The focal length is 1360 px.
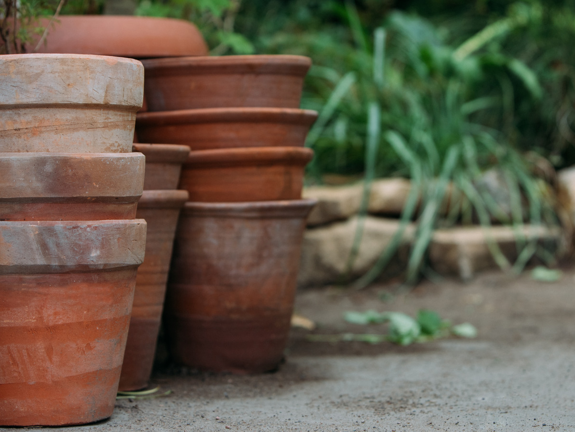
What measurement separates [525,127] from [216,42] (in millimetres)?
2741

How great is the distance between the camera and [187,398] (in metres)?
3.83

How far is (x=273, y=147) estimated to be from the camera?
14.1 ft

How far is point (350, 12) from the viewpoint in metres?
9.28

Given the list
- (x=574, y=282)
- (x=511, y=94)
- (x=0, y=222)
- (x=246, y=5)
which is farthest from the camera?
(x=246, y=5)

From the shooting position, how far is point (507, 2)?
410 inches

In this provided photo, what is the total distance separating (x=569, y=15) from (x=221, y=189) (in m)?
5.25

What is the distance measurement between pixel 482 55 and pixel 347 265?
2009 millimetres

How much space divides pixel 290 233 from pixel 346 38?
253 inches

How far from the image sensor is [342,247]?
7.29 metres

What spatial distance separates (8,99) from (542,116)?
5.96 meters

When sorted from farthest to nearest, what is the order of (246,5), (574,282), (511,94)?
(246,5)
(511,94)
(574,282)

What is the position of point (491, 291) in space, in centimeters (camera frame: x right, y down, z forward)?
(107, 40, 712)

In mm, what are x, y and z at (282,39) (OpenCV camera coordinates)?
(-29, -1078, 8283)

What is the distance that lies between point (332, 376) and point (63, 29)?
147 centimetres

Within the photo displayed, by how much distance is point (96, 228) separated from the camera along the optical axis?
117 inches

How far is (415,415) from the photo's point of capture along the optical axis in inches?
136

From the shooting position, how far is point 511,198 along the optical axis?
7728mm

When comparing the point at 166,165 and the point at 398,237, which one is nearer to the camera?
the point at 166,165

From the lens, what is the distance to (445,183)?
7.44m

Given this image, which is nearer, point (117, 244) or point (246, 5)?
point (117, 244)

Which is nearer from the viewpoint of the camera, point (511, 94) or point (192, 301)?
point (192, 301)

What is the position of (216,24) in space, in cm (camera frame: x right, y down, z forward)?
(-38, -102, 727)
